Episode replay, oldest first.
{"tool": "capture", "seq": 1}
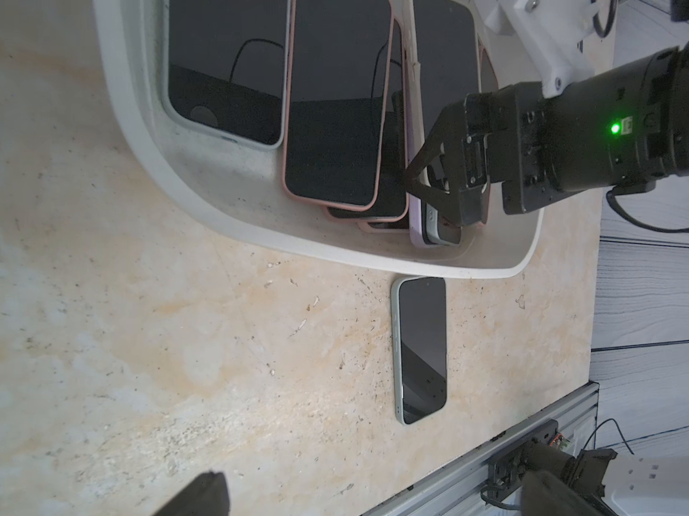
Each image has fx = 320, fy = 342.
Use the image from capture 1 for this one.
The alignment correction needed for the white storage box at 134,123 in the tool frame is 9.1cm left and 9.0cm up.
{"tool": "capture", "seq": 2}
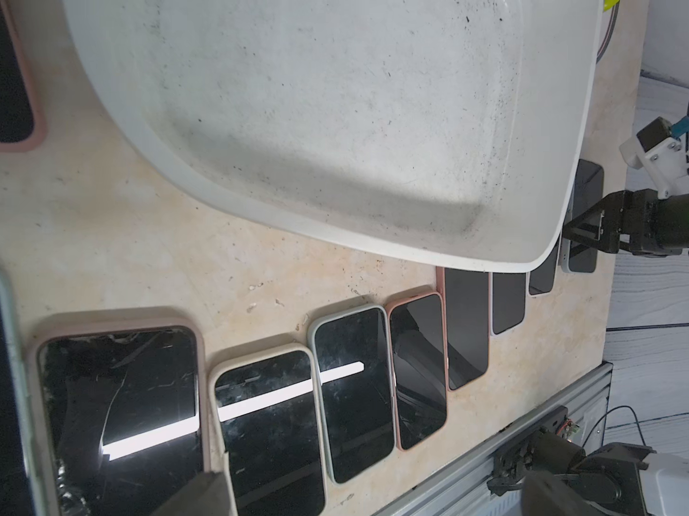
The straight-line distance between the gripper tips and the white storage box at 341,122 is 22.2cm.
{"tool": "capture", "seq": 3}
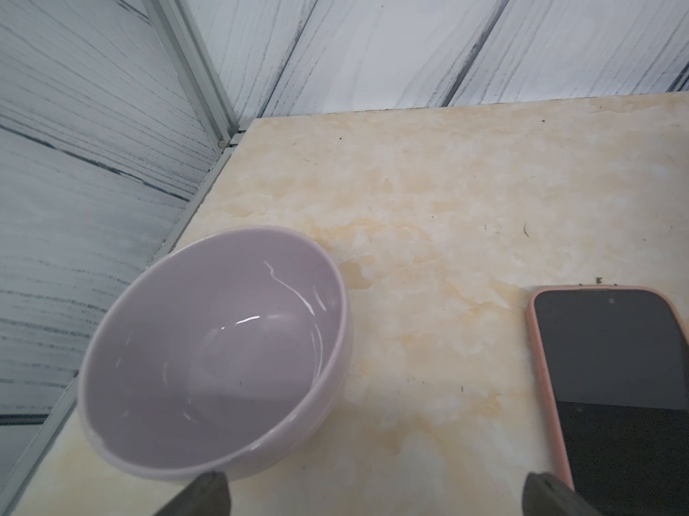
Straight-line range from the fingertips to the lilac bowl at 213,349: 13.2cm.
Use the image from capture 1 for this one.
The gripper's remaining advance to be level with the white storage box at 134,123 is 8.0cm.
